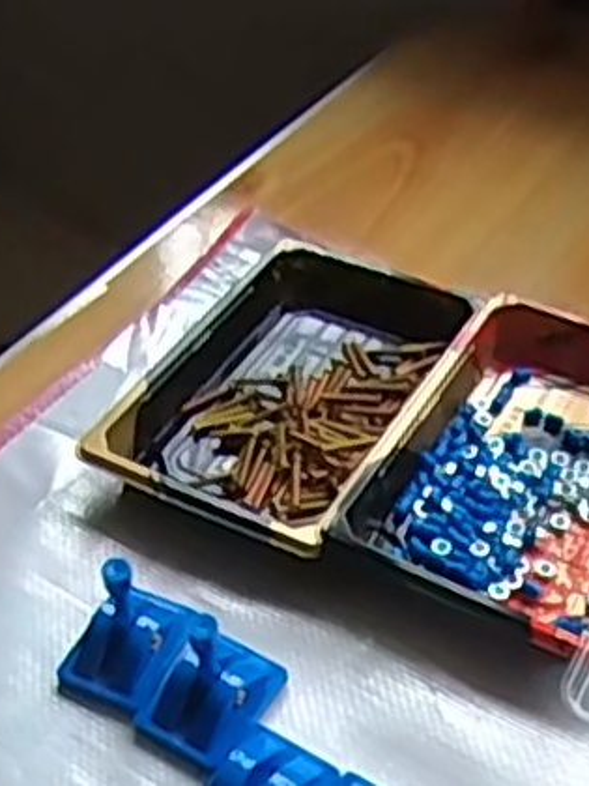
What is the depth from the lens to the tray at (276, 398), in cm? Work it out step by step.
Opposite edges: (360, 261), (188, 511)
True size across the view ≈ 12.7 cm
Size in the image = √((360 - 188)² + (511 - 261)²) = 303 px
Focal length ≈ 1180 px
Distance from the camera = focal length · true size / size in the image = 1180 · 12.7 / 303 = 49.5 cm
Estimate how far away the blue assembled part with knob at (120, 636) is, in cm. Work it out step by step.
Opposite edges: (151, 593), (77, 697)
True size across the view ≈ 4.3 cm
Size in the image = √((151 - 77)² + (697 - 593)²) = 128 px
Distance from the camera = focal length · true size / size in the image = 1180 · 4.3 / 128 = 39.6 cm
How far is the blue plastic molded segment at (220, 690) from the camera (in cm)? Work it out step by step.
Opposite edges: (244, 645), (176, 754)
True size across the view ≈ 4.2 cm
Size in the image = √((244 - 176)² + (754 - 645)²) = 128 px
Distance from the camera = focal length · true size / size in the image = 1180 · 4.2 / 128 = 38.7 cm
